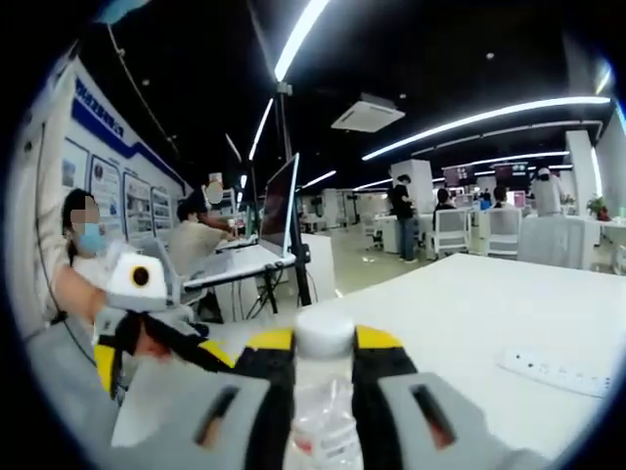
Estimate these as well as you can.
Camera-to-white table at (469,294) range in m?
=> The distance between the lens and the white table at (469,294) is 0.43 meters.
Which sits further from the lens, the spot at (152,213) or the spot at (446,137)?
=> Between the spot at (446,137) and the spot at (152,213), the object deeper in the scene is the spot at (446,137).
Looking at this photo, what's the depth of the spot at (340,214) in m?
=> In this image, the depth of the spot at (340,214) is roughly 5.55 meters.
How far into the scene is the spot at (339,215), counting from the camera in m?
=> The spot at (339,215) has a depth from the camera of 5.55 meters.
distance from the spot at (339,215) to the white table at (469,294) in m?
=> Measured point to point, the spot at (339,215) and the white table at (469,294) are 5.18 meters apart.
Please verify whether the lens is less than 0.3 meters from the spot at (218,268). Write 1 for yes and 0 for no.
=> 0
